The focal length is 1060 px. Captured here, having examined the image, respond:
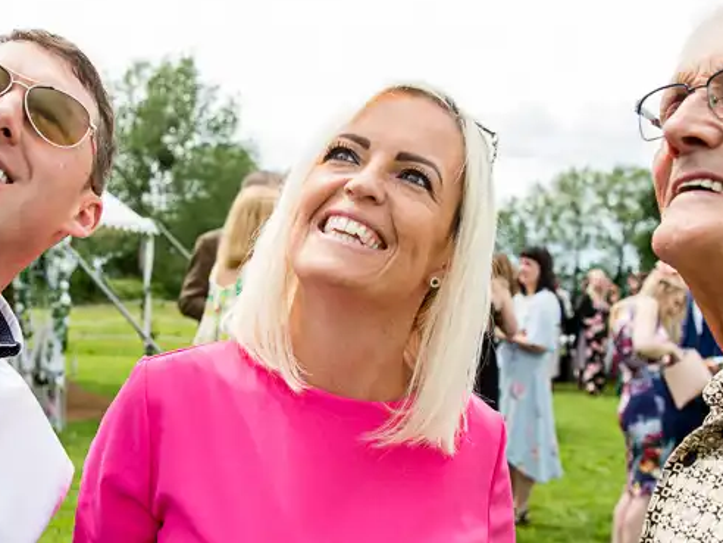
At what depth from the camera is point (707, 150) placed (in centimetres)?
183

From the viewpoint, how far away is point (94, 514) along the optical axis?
84.2 inches

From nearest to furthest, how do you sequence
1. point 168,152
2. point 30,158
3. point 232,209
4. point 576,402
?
point 30,158
point 232,209
point 576,402
point 168,152

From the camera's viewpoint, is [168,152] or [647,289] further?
[168,152]

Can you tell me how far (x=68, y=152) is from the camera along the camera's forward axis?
6.94ft

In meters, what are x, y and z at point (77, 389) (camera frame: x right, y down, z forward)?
(-4.96, 2.05, 18.17)

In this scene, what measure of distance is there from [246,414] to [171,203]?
60.2 m

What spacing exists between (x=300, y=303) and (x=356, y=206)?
0.26 metres

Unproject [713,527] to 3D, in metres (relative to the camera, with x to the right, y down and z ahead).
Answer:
(0.54, 0.40, 1.62)

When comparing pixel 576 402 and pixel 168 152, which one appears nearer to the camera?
pixel 576 402

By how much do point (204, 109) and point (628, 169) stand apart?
94.9ft

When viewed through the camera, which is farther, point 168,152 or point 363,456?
point 168,152

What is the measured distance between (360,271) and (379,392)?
1.03 feet

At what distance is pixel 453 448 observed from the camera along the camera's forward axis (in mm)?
2337

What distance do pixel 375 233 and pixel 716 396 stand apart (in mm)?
816

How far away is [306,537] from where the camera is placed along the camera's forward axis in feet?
6.83

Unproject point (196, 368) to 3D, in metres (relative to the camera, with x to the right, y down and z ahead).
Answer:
(-0.36, 0.21, 2.30)

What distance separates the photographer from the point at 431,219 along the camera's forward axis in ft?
8.14

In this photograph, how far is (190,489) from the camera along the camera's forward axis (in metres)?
2.10

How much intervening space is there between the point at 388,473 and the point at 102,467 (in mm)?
610

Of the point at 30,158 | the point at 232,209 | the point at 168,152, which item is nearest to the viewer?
the point at 30,158

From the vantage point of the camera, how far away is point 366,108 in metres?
2.52

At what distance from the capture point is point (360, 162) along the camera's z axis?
8.23ft
